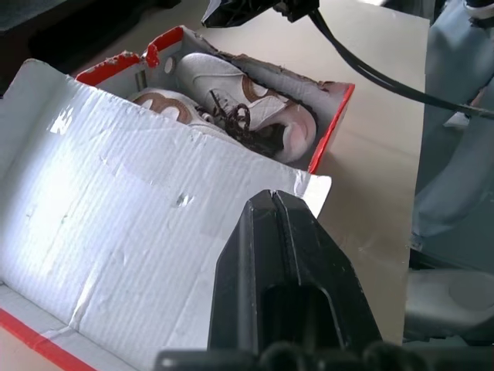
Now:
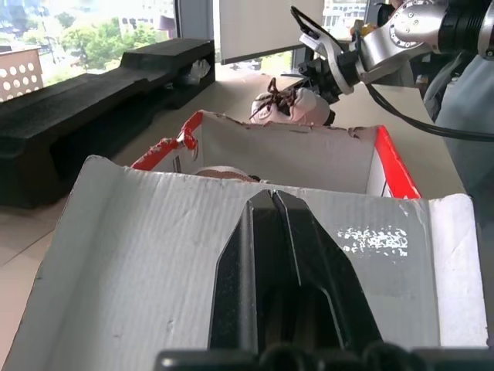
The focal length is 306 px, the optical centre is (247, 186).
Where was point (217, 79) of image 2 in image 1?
out of view
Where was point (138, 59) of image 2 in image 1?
out of view
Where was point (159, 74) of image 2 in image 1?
out of view
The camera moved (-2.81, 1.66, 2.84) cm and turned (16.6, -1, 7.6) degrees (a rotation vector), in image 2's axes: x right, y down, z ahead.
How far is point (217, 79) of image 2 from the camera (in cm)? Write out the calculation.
Same point in image 1: out of view, so can't triangulate
Estimated depth ≈ 78.1 cm
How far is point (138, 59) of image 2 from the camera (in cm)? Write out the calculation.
Same point in image 1: out of view, so can't triangulate
Estimated depth ≈ 55.8 cm
